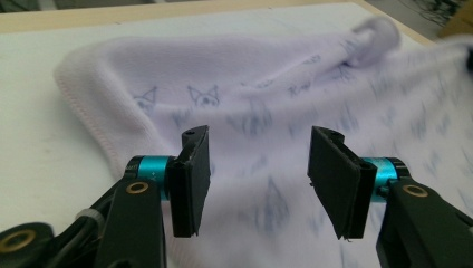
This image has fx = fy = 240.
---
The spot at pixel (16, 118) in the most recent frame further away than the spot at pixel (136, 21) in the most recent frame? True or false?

False

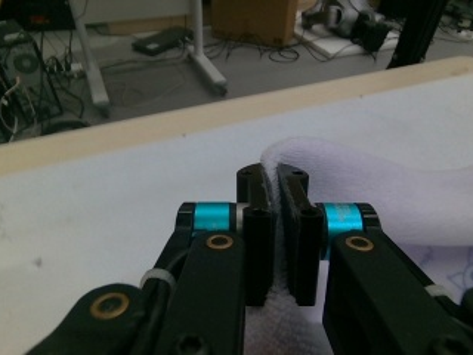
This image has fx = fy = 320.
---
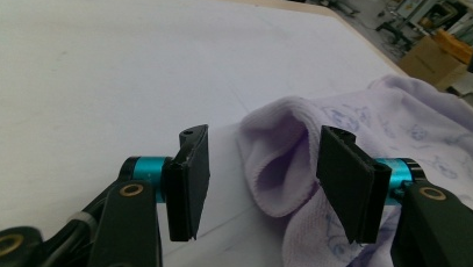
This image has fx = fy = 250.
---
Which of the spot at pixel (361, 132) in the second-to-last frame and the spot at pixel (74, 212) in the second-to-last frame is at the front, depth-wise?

The spot at pixel (74, 212) in the second-to-last frame

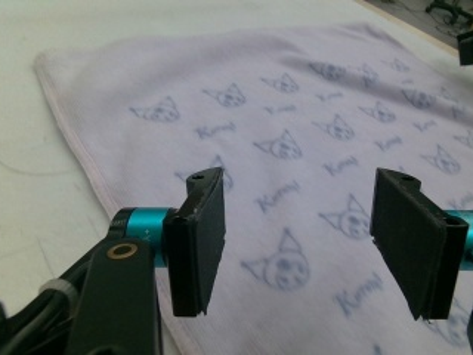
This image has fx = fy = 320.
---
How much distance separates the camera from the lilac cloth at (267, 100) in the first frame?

Roughly 18.9 centimetres

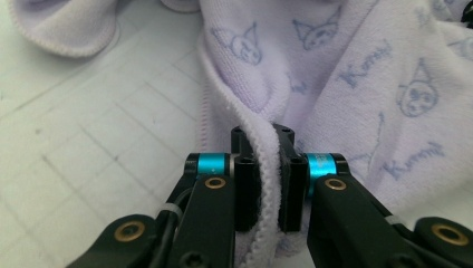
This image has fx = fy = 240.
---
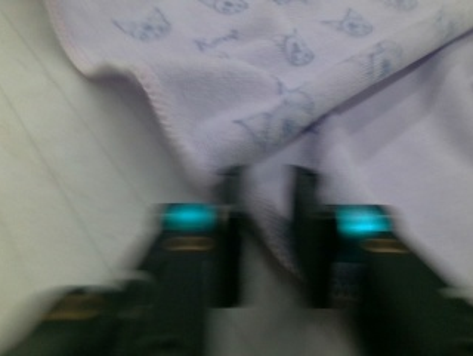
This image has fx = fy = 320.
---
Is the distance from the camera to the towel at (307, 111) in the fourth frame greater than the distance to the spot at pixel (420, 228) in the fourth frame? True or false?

True

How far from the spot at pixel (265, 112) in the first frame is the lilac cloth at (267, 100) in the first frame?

Roughly 1.2 centimetres

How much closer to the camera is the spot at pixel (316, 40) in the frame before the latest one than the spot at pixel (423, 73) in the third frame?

210.5 centimetres

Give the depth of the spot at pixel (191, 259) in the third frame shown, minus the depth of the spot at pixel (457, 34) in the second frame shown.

-229.7 centimetres

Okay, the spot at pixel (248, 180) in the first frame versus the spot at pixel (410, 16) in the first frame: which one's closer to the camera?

The spot at pixel (248, 180) in the first frame

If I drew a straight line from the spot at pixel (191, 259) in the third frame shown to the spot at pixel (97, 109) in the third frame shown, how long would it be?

Roughly 9.7 centimetres

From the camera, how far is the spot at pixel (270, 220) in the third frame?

Roughly 13.9 centimetres

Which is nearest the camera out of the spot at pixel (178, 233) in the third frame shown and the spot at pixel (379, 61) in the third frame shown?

The spot at pixel (178, 233) in the third frame shown

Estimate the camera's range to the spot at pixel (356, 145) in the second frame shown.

Roughly 28.5 centimetres

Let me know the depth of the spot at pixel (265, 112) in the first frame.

Roughly 18.2 centimetres

